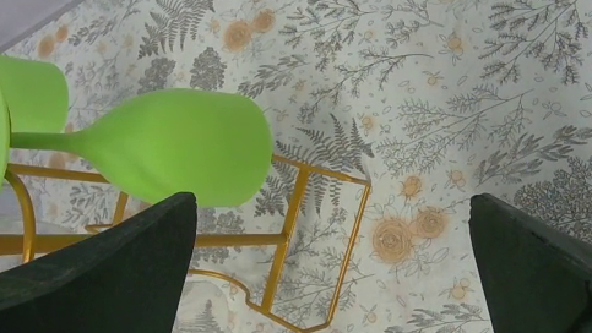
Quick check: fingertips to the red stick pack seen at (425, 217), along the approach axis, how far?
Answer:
Can't see any red stick pack.
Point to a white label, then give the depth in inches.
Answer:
Not found.
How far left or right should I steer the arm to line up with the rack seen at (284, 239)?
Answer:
2 inches left.
